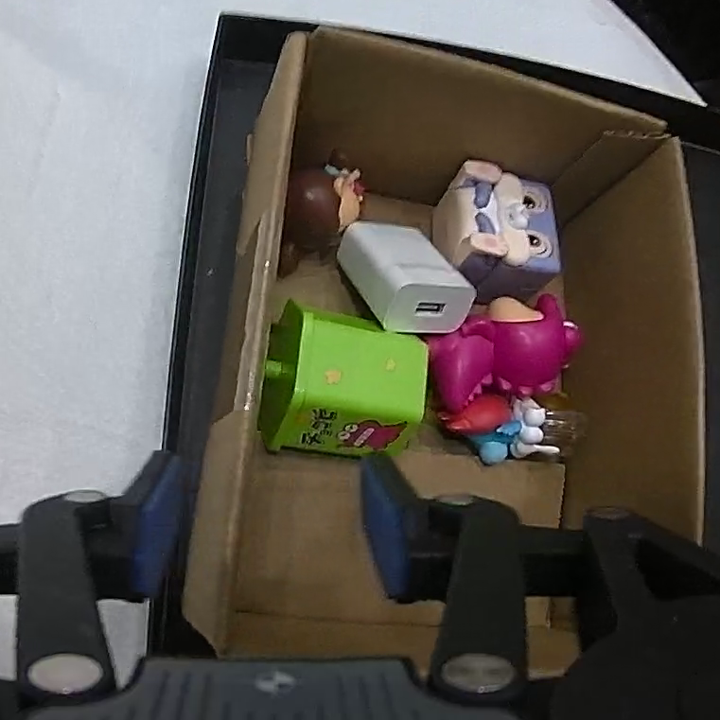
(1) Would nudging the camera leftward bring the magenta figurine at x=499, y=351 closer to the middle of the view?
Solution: no
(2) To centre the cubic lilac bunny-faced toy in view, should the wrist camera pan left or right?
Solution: right
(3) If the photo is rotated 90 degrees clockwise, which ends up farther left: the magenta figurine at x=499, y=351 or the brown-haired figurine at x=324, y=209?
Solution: the magenta figurine
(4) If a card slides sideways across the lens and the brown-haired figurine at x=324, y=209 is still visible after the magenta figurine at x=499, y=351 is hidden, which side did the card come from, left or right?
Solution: right
